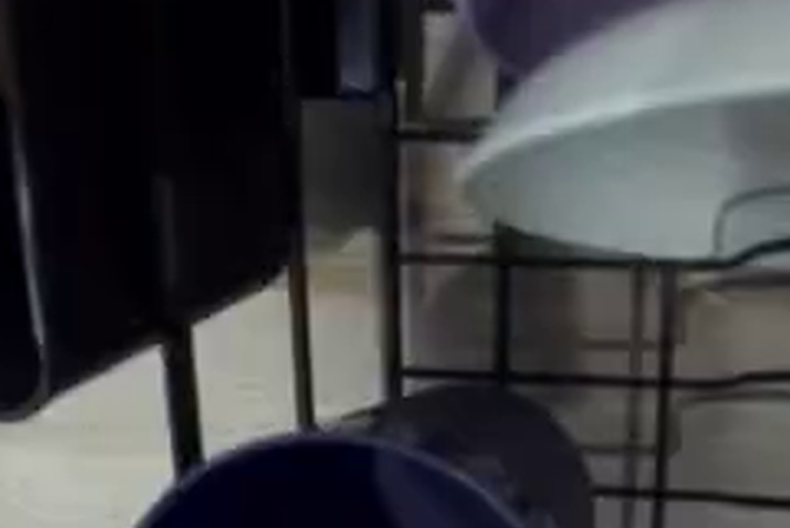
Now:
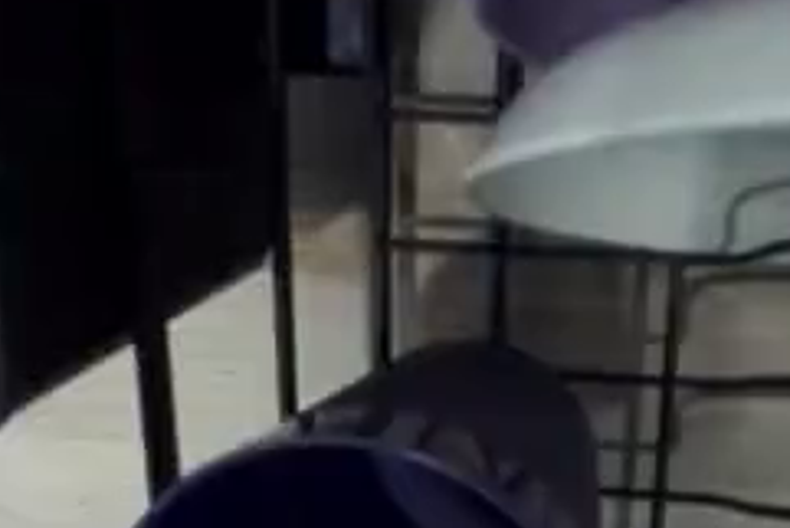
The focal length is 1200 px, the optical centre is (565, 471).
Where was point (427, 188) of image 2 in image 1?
[433, 208]
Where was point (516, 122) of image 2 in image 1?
[510, 119]
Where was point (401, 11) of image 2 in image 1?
[406, 39]
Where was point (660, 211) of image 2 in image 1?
[649, 209]
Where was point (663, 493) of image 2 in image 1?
[664, 494]
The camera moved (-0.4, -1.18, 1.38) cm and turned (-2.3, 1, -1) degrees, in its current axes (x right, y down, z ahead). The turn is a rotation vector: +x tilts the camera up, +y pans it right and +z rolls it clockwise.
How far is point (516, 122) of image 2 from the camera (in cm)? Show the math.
Same point in image 1: (510, 119)
Lens distortion: small
With the camera's turn undone = (510, 119) rotated by (2.3, -1, 1) degrees = (495, 65)
Parallax in y = 65 - 122 = -57 px
Pixels from centre = 65 - 471 = -406 px
Depth = (focal length · move down - pixels from centre · move ahead) / parallax = (1200 · (-1.18) - (-406) · 1.38) / (-57) = (-1416 - (-560.28)) / (-57) = -855.72 / (-57) = 15.0 cm
